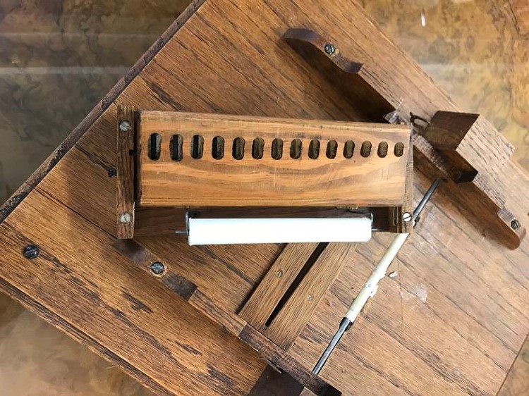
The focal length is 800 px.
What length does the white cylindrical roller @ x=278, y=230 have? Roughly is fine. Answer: 14 cm
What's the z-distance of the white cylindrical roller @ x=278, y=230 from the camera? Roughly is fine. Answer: 60 cm
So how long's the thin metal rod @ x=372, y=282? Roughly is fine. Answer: 20 cm
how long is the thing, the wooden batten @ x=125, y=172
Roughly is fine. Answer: 10 cm
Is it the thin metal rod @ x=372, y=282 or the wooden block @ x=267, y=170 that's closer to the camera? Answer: the wooden block
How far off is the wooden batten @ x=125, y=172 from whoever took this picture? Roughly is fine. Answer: 58 cm
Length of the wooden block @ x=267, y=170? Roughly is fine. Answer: 19 cm
